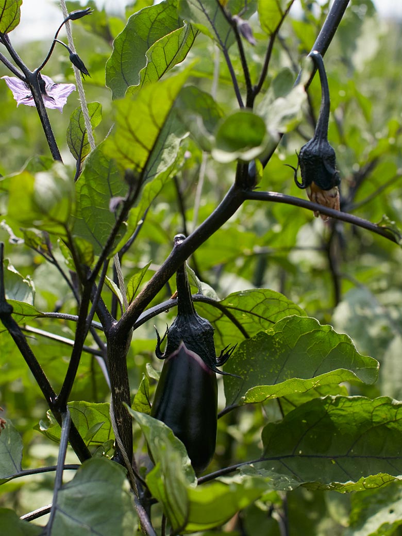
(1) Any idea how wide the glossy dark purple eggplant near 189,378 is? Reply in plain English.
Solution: roughly 46 mm
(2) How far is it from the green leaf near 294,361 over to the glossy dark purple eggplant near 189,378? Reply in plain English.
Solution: They're about 93 mm apart.
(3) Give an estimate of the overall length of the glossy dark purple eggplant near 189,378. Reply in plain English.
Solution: I'd say 171 mm.
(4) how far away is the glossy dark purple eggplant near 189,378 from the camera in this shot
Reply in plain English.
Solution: It's roughly 583 mm from the lens.
